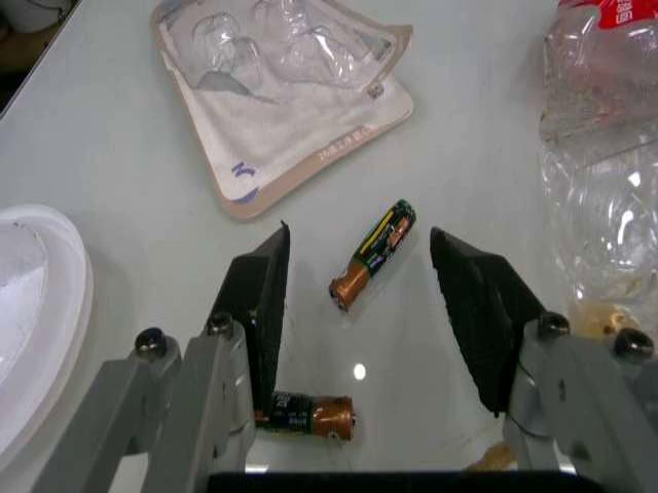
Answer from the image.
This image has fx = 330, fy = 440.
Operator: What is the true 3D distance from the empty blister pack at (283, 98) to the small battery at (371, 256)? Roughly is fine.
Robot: 4 inches.
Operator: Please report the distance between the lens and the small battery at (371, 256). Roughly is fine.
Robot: 5 inches.
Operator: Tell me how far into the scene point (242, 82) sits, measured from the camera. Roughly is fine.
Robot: 7 inches.
